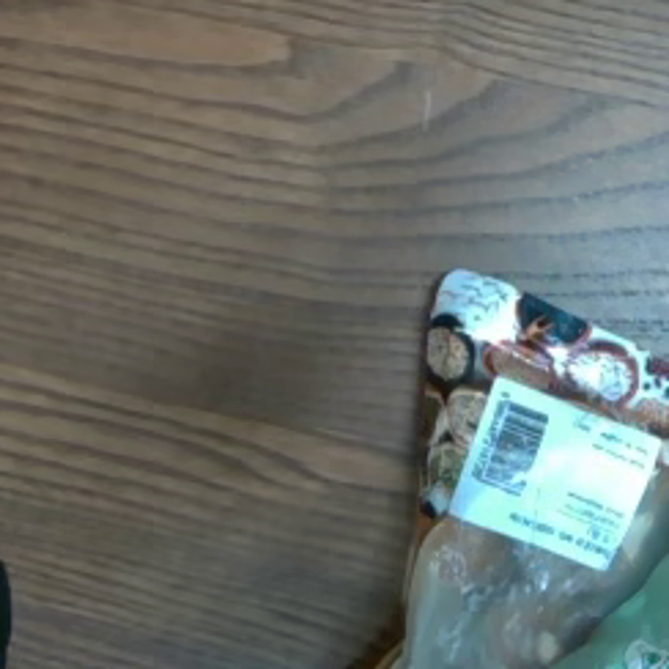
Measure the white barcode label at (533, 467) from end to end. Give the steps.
Real size ≈ 4.7 cm
Edge pixels: (473, 445), (635, 506)
Size in the image = √((635 − 473)² + (506 − 445)²) = 173 px
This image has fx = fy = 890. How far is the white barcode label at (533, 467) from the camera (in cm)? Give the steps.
Depth = focal length × real size / size in the image = 890 × 4.7 / 173 = 24.2 cm
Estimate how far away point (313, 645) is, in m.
0.272
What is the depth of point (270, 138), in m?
0.283
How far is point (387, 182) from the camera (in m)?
0.280
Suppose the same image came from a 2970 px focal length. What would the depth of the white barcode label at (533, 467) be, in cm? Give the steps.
Depth = focal length × real size / size in the image = 2970 × 4.7 / 173 = 80.7 cm
